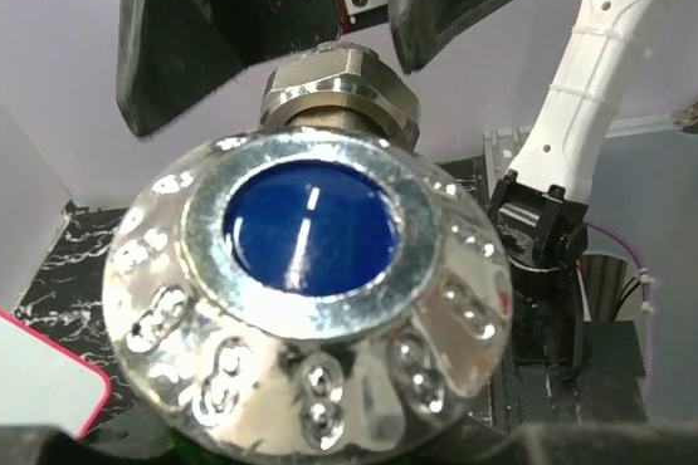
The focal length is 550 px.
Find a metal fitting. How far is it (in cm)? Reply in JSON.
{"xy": [337, 89], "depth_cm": 12.2}
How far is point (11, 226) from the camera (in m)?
0.884
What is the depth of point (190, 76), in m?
0.168
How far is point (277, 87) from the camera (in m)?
0.132
